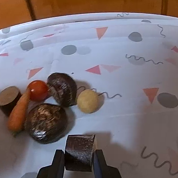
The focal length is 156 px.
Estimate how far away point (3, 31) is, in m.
0.388
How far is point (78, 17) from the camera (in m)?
0.371
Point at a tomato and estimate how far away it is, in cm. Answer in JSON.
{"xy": [38, 90], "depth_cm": 19.2}
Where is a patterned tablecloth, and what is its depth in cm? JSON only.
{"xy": [158, 77], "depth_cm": 20.9}
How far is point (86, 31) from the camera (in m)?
0.288
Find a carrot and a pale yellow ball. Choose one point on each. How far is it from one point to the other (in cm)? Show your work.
Carrot: at (18, 113), depth ≈ 16.9 cm
Pale yellow ball: at (87, 101), depth ≈ 17.2 cm
Difference across the image ≈ 7.9 cm
Depth difference = 17.2 - 16.9 = 0.3 cm
Straight-line distance = √(difference across the image² + depth difference²) = √(7.9² + 0.3²) = 7.9 cm
